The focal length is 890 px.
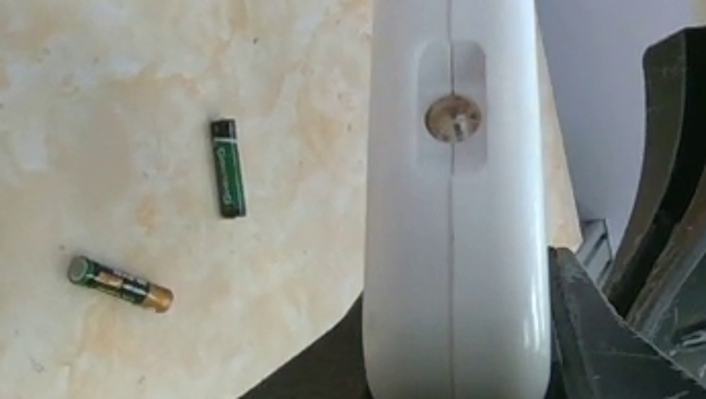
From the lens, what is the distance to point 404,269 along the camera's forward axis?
3.14 inches

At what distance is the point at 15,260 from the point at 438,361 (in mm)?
259

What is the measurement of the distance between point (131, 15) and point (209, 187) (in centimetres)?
7.8

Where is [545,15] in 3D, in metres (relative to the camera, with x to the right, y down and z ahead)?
(0.184, -0.176, 0.822)

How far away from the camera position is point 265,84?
43.0 centimetres

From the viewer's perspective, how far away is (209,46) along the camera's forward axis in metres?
0.40

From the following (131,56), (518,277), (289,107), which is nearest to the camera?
(518,277)

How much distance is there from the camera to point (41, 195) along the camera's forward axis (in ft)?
1.05

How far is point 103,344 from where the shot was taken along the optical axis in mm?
337

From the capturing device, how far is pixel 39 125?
32.2 centimetres

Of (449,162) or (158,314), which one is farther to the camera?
(158,314)

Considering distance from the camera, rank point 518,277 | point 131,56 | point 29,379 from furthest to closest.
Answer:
point 131,56 > point 29,379 > point 518,277

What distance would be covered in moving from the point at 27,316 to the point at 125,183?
0.209ft

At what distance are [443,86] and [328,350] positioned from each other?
0.123ft

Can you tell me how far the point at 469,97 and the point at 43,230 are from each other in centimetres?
26.4

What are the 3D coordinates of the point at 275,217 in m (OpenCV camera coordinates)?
(-0.035, 0.008, 0.430)

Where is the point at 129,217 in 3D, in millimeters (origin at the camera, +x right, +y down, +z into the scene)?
(-83, 7, 353)

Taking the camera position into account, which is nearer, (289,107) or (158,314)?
(158,314)

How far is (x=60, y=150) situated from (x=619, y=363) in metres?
0.27

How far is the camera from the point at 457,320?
0.08 m

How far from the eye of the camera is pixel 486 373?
0.08 m

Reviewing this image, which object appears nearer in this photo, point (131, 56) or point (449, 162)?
point (449, 162)

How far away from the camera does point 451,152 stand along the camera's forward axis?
0.08 m
